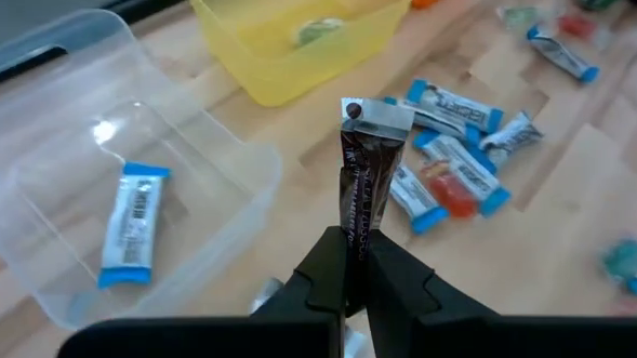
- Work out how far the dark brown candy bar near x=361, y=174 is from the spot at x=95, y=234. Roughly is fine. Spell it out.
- twenty-four centimetres
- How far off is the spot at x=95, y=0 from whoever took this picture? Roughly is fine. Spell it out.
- thirty-six centimetres
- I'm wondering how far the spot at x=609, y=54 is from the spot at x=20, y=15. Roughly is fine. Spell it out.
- sixty-six centimetres
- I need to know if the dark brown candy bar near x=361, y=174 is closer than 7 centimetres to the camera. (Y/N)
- N
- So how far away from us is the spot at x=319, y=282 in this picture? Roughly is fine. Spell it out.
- seven centimetres
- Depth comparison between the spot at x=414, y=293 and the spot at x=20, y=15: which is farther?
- the spot at x=20, y=15
